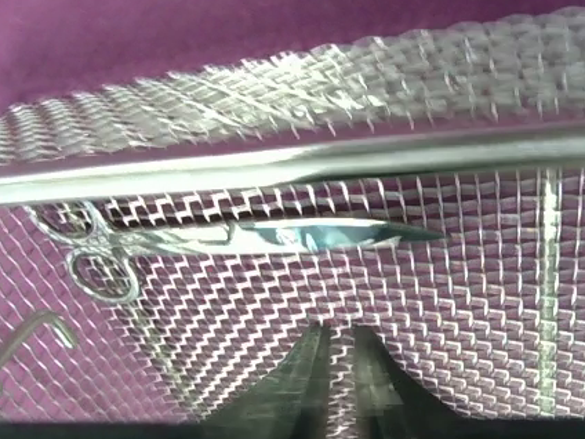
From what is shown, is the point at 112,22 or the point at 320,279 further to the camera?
the point at 320,279

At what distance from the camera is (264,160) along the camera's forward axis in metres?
0.084

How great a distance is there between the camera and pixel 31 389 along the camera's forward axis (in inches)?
7.34

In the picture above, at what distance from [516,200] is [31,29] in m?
0.136

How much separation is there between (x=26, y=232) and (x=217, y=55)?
0.098m

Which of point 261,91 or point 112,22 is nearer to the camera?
point 261,91

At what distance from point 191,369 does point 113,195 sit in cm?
15.2

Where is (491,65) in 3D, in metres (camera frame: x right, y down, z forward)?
(0.036, -0.027, 0.096)

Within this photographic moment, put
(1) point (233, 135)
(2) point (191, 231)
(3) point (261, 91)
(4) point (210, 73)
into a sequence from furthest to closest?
(2) point (191, 231)
(4) point (210, 73)
(3) point (261, 91)
(1) point (233, 135)

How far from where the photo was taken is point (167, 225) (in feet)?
0.577

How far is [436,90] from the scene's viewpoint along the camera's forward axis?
3.57 inches

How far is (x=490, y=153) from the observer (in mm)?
74

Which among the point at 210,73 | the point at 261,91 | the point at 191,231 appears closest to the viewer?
the point at 261,91

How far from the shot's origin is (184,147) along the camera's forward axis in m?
0.091

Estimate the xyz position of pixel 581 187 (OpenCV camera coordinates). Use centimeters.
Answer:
(7.3, -0.8, 13.2)

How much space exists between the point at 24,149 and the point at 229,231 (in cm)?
6.8

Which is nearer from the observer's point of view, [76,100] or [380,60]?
[380,60]

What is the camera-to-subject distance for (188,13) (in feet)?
0.452

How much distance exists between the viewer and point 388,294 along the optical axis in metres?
0.172

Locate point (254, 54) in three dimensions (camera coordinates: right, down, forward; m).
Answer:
(-0.009, -0.041, 0.139)

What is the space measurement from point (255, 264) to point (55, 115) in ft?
0.236

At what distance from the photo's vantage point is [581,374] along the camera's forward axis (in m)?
0.175

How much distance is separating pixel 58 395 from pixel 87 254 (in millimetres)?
52
